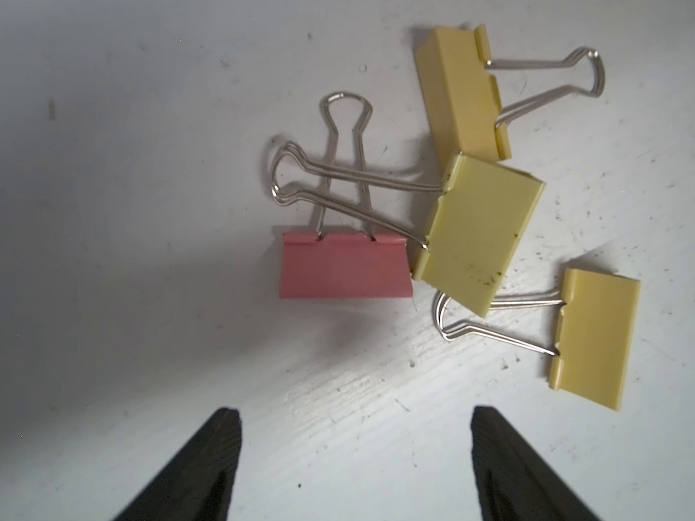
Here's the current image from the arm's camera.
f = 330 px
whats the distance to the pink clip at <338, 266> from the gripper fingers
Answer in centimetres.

5.3

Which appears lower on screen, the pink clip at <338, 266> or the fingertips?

the fingertips

